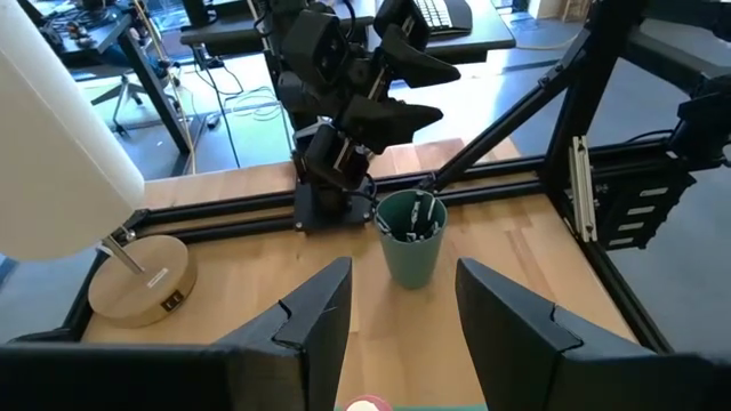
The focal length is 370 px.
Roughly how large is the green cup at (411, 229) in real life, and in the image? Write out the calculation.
True span ~ 13.4 cm
Edge pixels: (411, 190), (411, 288)
Span in the image = 288 - 190 = 98 px
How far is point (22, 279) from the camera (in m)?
1.671
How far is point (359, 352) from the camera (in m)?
0.457
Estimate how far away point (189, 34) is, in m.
0.857
